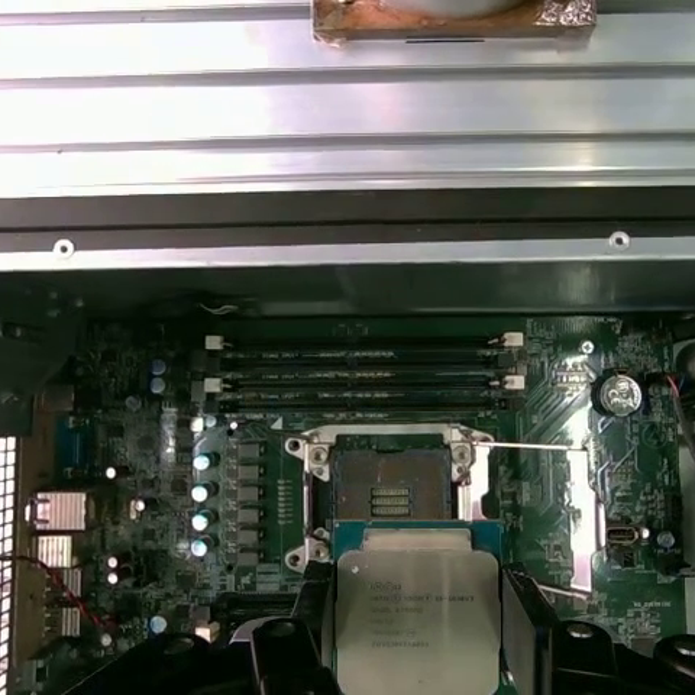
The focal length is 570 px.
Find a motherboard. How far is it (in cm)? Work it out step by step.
Position in the image: (225, 442)
Endpoints: (37, 509), (677, 468)
Apparent size = sqrt((677 - 37)^2 + (509 - 468)^2) = 641 px
Physical size ≈ 30.3 cm
Depth = focal length * physical size / apparent size = 570 * 30.3 / 641 = 26.9 cm
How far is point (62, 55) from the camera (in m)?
0.320
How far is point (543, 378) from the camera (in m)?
0.286
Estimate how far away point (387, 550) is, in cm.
14.7
